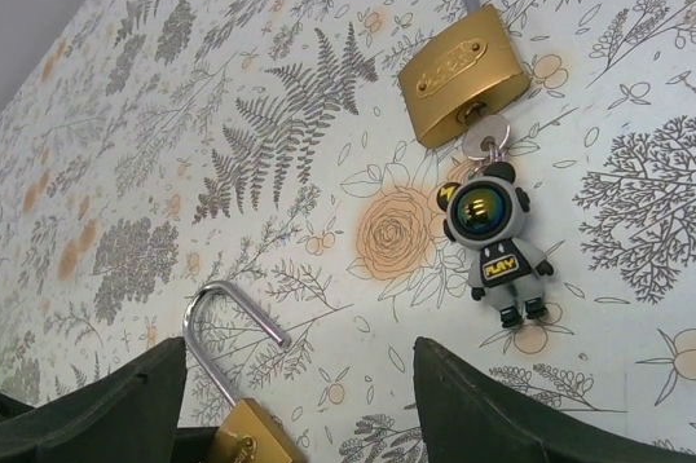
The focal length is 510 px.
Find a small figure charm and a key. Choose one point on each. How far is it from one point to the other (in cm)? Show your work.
Small figure charm: pixel (485, 208), depth ≈ 17.9 cm
Key: pixel (485, 139), depth ≈ 19.7 cm
Offset in the image plane ≈ 3.1 cm
Depth offset = 19.7 - 17.9 = 1.8 cm
Straight-line distance = √(offset in the image plane² + depth offset²) = √(3.1² + 1.8²) = 3.6 cm
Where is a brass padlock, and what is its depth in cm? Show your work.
Position in the image: (465, 74)
Opposite edges: (401, 89), (502, 26)
Size in pixels = √((502 - 401)² + (89 - 26)²) = 119 px
True size ≈ 4.6 cm
Depth = focal length × true size / size in pixels = 510 × 4.6 / 119 = 19.7 cm
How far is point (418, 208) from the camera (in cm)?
22.3
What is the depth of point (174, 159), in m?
0.383
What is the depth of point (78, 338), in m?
0.431
